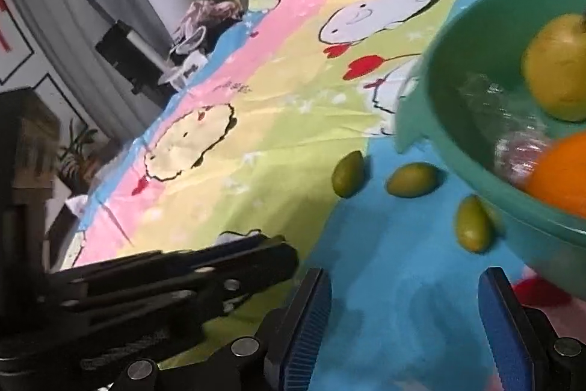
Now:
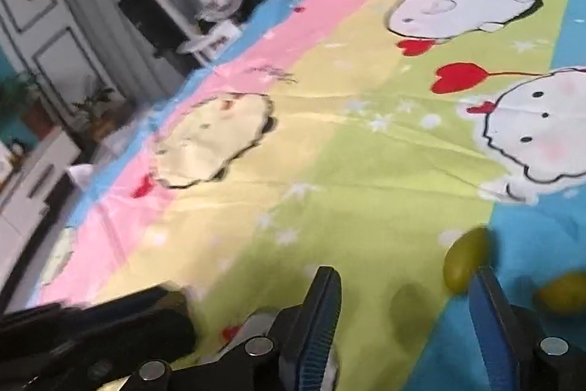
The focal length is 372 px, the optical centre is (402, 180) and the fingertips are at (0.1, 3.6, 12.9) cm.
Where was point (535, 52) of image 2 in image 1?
[421, 38]
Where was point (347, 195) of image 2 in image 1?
[280, 154]
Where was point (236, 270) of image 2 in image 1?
[211, 217]
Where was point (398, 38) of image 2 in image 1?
[325, 46]
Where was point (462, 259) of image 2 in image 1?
[342, 171]
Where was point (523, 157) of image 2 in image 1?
[395, 109]
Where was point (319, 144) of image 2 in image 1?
[265, 128]
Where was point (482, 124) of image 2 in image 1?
[372, 94]
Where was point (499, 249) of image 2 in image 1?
[371, 165]
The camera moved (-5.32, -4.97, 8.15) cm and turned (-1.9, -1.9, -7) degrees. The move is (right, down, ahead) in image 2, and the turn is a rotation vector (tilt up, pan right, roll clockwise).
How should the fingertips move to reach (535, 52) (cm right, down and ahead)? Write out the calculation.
Same point in image 1: (421, 38)
Lens distortion: too large to triangulate
Estimated depth ≈ 25.8 cm
Right of the camera ≈ 10.0 cm
Down from the camera ≈ -9.7 cm
Offset = (right, down, depth) - fingertips = (10.0, -9.7, 25.8) - (0.1, 3.6, 12.9) = (9.9, -13.3, 12.9) cm
Between the fingers? no
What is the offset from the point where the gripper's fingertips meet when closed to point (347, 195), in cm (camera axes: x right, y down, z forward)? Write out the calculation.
Same point in image 1: (280, 154)
Lens distortion: small
Corrected for the turn = (280, 154) rotated by (1.9, 1.9, 7) degrees = (298, 128)
Disparity in y = 128 - 195 = -67 px
Pixels from centre = 128 - 180 = -52 px
Depth = (focal length · move down - pixels from centre · move ahead) / disparity = (372 · (-4.97) - (-52) · 8.15) / (-67) = (-1848.84 - (-423.8)) / (-67) = -1425.04 / (-67) = 21.3 cm
Right of the camera = (x - centre x) · depth / focal length = (347 - 402) · 21.3 / 372 = -3.1 cm
Down from the camera = (y - centre y) · depth / focal length = (195 - 180) · 21.3 / 372 = 0.9 cm
Offset = (right, down, depth) - fingertips = (-3.1, 0.9, 21.3) - (0.1, 3.6, 12.9) = (-3.2, -2.7, 8.4) cm
Between the fingers? no
